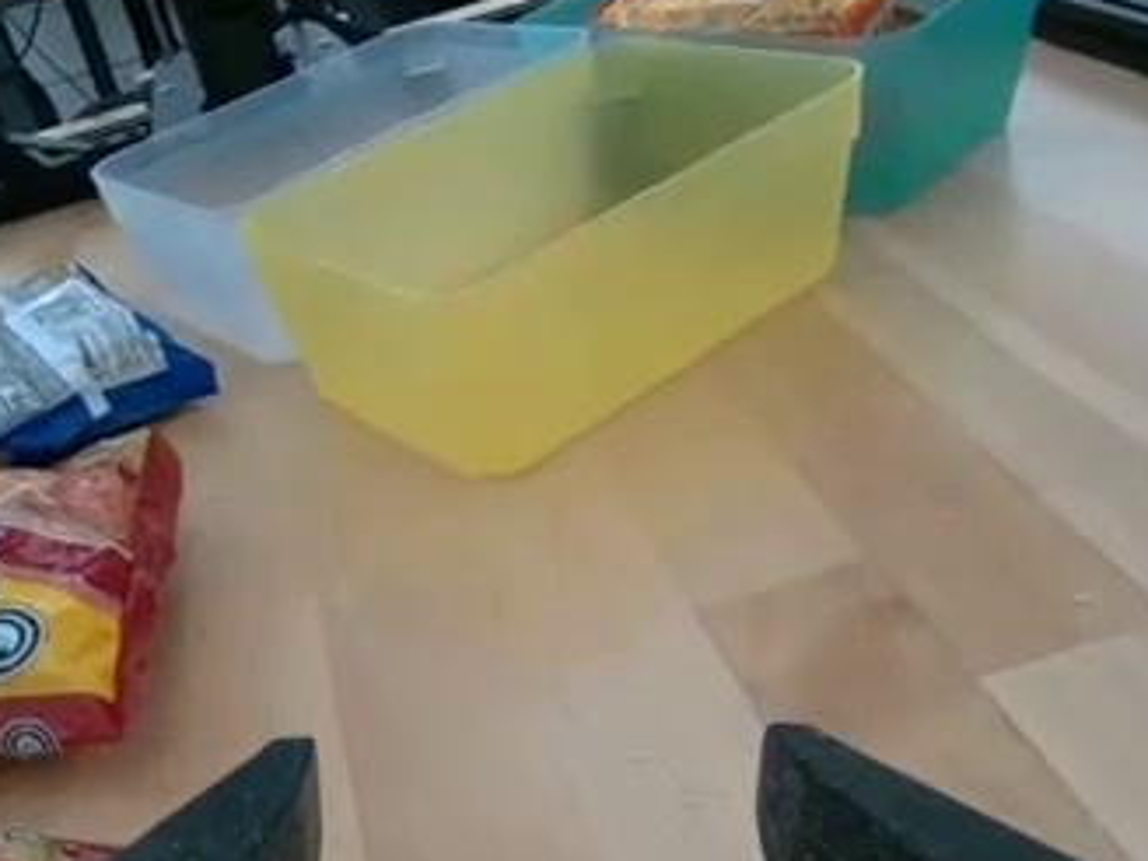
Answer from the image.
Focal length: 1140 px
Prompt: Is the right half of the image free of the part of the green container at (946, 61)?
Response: No

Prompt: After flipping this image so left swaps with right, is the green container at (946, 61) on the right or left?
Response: Left

